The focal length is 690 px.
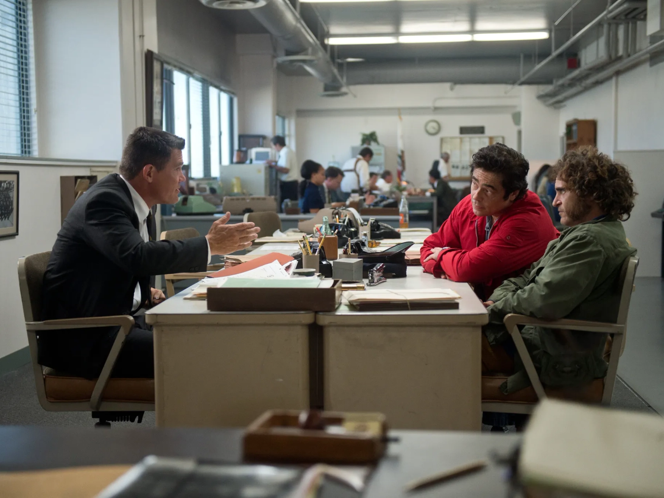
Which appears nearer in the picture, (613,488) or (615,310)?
(613,488)

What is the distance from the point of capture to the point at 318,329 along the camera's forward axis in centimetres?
222

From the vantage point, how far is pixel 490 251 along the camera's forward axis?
267 cm

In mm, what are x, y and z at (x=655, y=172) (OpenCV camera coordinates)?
(3744, -886, 8014)

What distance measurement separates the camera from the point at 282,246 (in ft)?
13.8

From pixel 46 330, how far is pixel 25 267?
22cm

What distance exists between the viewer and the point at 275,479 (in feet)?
2.59

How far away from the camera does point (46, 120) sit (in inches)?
218

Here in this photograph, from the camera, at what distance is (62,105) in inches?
217

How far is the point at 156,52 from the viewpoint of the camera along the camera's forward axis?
623cm

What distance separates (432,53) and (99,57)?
9660mm

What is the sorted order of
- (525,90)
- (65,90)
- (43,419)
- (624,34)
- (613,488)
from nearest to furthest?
(613,488) → (43,419) → (65,90) → (624,34) → (525,90)

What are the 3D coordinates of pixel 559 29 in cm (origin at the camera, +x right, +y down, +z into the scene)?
(385, -371, 1171)

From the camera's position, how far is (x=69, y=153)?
5.57 metres

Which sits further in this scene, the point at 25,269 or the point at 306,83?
the point at 306,83

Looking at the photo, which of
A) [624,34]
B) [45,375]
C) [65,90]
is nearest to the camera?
[45,375]

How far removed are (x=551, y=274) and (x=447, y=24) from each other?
30.3 ft

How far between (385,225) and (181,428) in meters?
3.78

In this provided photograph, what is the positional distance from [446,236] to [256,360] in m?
1.46

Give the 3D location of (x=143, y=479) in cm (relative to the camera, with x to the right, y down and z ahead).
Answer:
(-22, 27, 80)

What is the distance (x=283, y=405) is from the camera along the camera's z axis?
200 centimetres

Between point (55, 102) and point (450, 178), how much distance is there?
486 inches

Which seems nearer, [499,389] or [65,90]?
[499,389]
